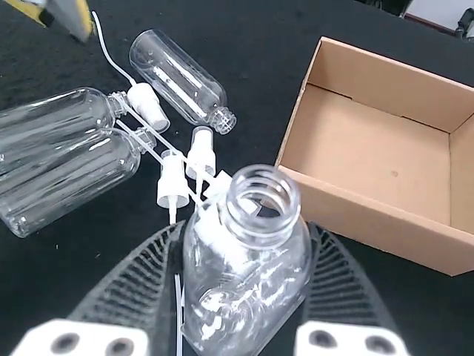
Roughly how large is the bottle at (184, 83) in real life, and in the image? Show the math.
Actual size ≈ 11.2 cm
Opposite edges: (136, 38), (231, 128)
Size in pixels = √((231 - 136)² + (128 - 38)²) = 131 px
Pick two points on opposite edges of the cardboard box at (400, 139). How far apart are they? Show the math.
Actual size ≈ 14.6 cm
Opposite edges: (365, 242), (424, 71)
Size in pixels = √((424 - 365)² + (242 - 71)²) = 181 px
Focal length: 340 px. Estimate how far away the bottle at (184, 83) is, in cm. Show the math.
Distance from the camera = focal length × actual size / size in pixels = 340 × 11.2 / 131 = 29.1 cm
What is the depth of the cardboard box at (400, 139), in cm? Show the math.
Distance from the camera = focal length × actual size / size in pixels = 340 × 14.6 / 181 = 27.4 cm
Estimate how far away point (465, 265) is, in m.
0.223
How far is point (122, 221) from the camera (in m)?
0.237
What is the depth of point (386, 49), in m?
0.346
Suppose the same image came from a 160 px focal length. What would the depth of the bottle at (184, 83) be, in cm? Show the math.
Distance from the camera = focal length × actual size / size in pixels = 160 × 11.2 / 131 = 13.7 cm
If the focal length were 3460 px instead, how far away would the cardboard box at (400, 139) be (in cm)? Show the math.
Distance from the camera = focal length × actual size / size in pixels = 3460 × 14.6 / 181 = 279.1 cm
